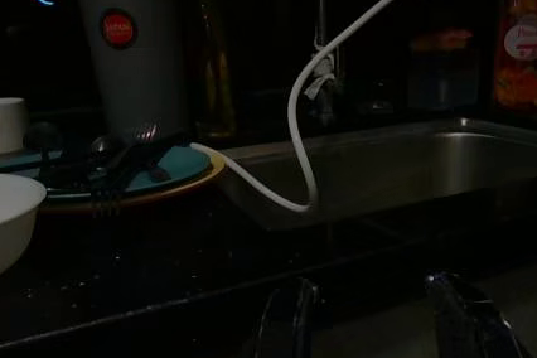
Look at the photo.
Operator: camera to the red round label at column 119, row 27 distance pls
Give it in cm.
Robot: 61.8 cm
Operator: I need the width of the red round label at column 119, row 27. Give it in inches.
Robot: 1.6 in
